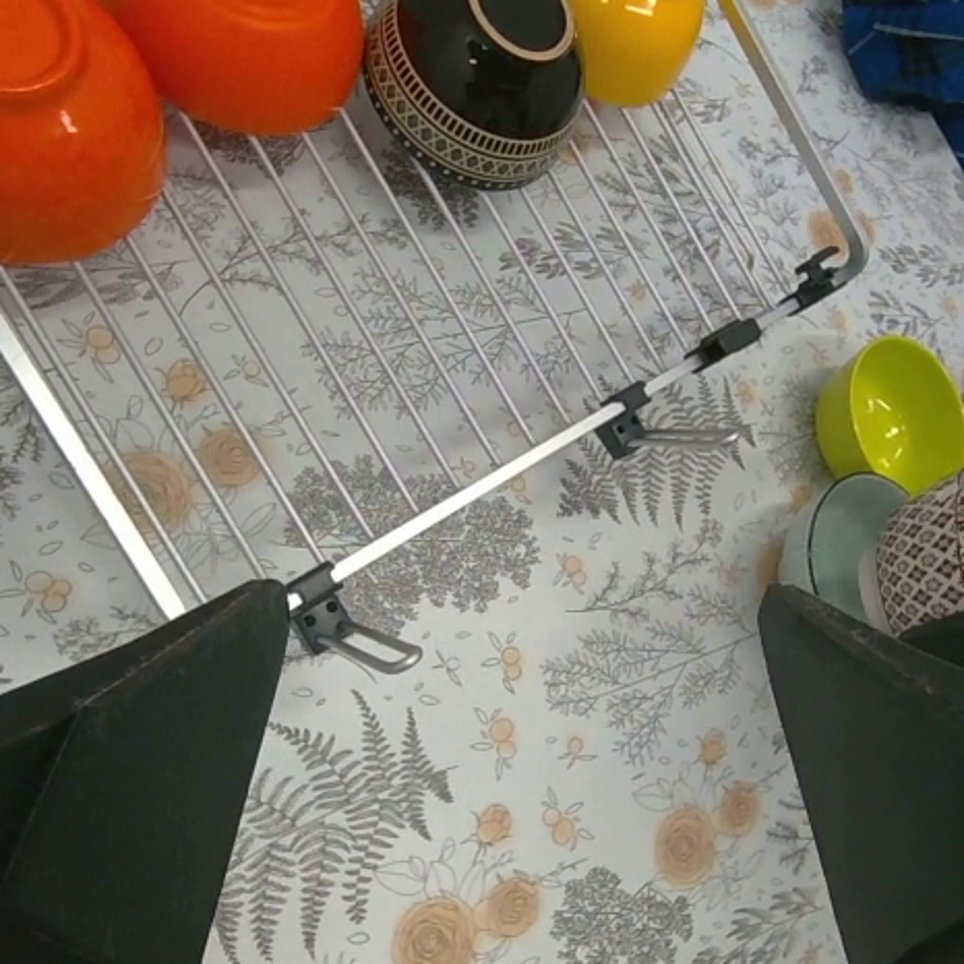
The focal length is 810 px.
Would the orange bowl at (23,118) get closer to the centre if the camera's view shifted left? yes
Is less or more of the orange bowl at (23,118) found on the photo's right half than on its left half? less
